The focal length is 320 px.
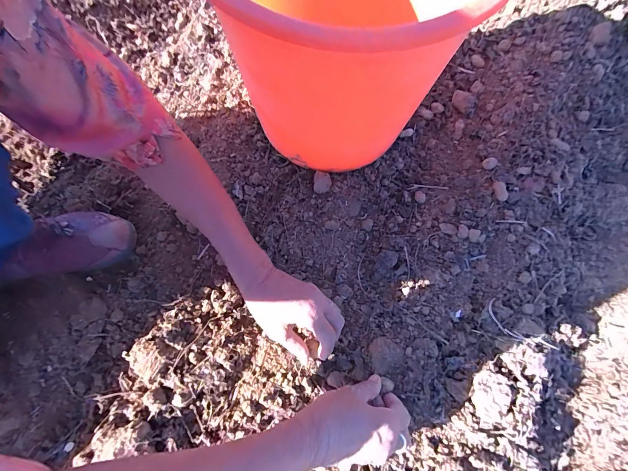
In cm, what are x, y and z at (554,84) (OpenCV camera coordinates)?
(38.9, -24.4, 51.4)

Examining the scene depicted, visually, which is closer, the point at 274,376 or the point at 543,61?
the point at 274,376

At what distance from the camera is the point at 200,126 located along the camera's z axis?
20.13 inches

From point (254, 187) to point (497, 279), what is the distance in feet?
1.184

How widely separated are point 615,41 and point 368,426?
76.4cm

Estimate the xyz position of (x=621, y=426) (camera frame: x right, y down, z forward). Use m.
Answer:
(0.395, 0.246, 0.409)

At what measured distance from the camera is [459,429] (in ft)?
1.170

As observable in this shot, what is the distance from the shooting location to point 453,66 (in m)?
0.578

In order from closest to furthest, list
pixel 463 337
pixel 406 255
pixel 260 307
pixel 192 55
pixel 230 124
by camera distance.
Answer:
pixel 260 307 < pixel 463 337 < pixel 406 255 < pixel 230 124 < pixel 192 55

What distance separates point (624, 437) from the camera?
0.411 m

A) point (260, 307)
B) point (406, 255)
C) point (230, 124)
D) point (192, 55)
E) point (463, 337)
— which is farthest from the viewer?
point (192, 55)

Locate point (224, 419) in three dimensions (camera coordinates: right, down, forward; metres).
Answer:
(-0.103, 0.213, 0.367)

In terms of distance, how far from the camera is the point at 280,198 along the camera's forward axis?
0.477 metres

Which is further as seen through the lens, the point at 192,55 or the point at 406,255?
the point at 192,55

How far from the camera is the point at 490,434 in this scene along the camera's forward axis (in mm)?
339

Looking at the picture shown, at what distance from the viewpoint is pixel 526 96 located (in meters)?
0.515

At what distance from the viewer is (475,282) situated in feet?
1.385

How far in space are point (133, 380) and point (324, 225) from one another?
0.997ft

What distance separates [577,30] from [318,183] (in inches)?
21.00

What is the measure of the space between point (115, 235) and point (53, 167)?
0.768 feet

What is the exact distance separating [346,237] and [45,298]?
40.7 centimetres

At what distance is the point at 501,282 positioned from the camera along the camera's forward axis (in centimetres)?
41.7

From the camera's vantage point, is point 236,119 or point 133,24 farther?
point 133,24
